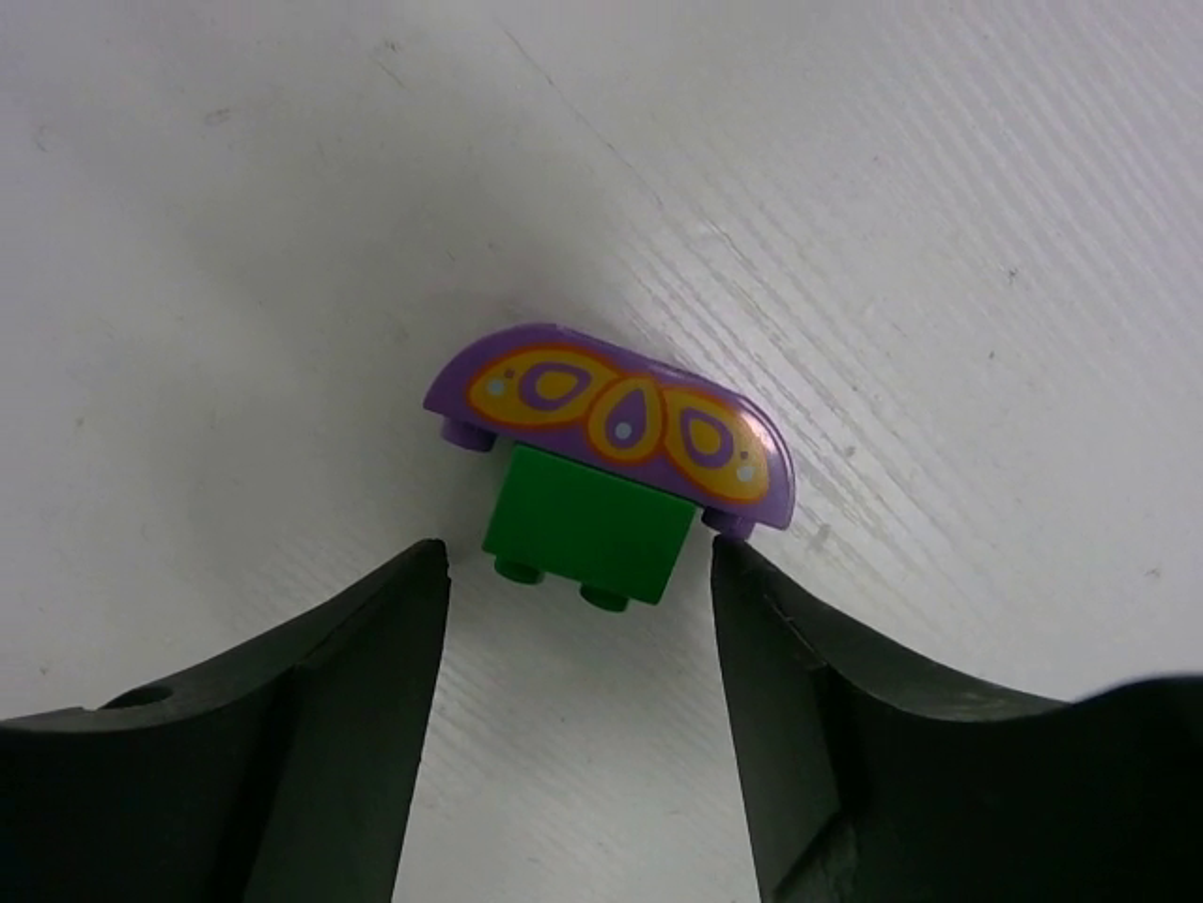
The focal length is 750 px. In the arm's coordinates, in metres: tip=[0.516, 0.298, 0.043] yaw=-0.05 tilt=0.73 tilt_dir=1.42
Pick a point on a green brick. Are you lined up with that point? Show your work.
Green brick: pixel (594, 527)
Spot straight below the gripper: (579, 553)
Offset right in the picture ≈ 0.003 m
Offset up in the picture ≈ 0.009 m
Picture right, in the arm's axes = (cos(yaw), sin(yaw)) = (cos(-0.05), sin(-0.05)) = (0.999, -0.050)
Picture up, in the arm's axes = (-sin(yaw), cos(yaw)) = (0.050, 0.999)
Move = offset right × picture right + offset up × picture up = 0.003 × (0.999, -0.050) + 0.009 × (0.050, 0.999) = (0.003, 0.009) m
New position = tip + move = (0.516, 0.298) + (0.003, 0.009) = (0.519, 0.307) m
Length of the move = √(0.003² + 0.009²) = 0.009 m
Lined up (within 0.02 m)? 0.009 < 0.02, so yes
